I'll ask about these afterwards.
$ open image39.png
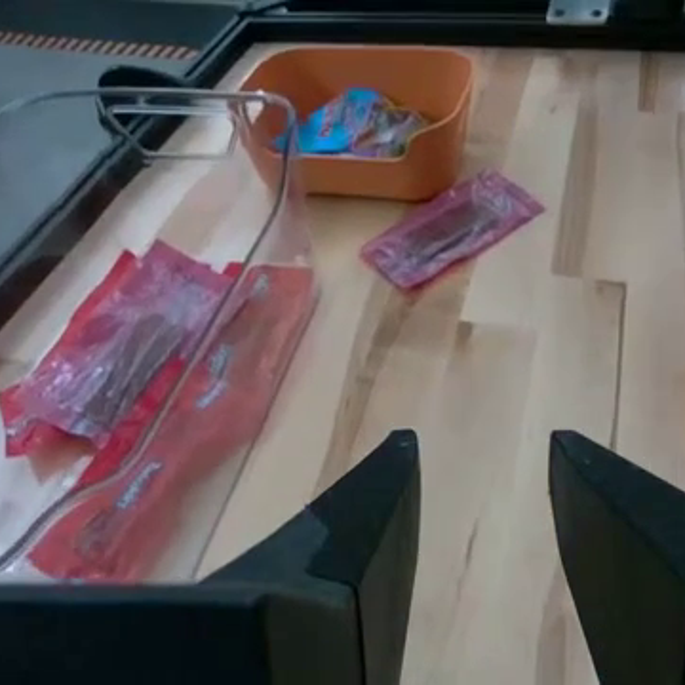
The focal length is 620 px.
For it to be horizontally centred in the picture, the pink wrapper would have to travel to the left.
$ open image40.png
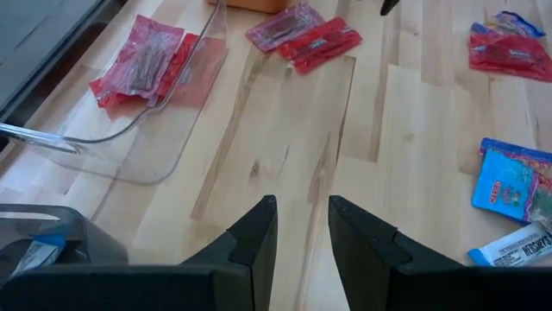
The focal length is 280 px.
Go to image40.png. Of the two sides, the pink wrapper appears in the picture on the left.
